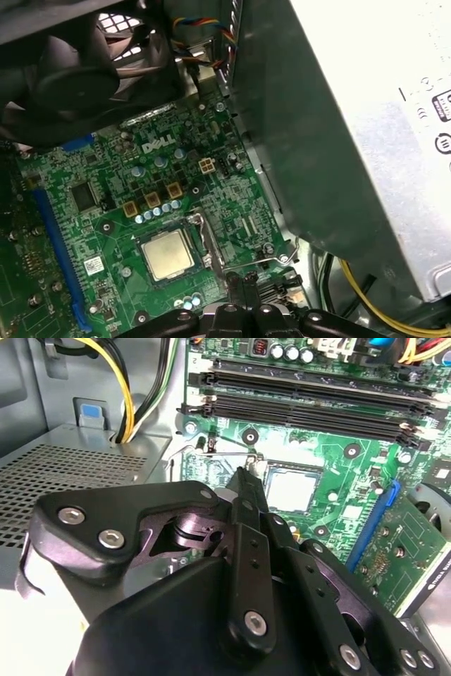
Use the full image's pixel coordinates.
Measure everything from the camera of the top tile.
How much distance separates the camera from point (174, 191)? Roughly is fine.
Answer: 0.22 m
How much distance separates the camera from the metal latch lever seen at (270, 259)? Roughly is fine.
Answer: 0.22 m
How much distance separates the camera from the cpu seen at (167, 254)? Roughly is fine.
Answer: 0.21 m
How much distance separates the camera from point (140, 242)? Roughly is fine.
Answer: 0.21 m
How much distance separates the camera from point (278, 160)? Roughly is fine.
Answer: 0.18 m
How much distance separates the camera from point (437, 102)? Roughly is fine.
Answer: 0.09 m
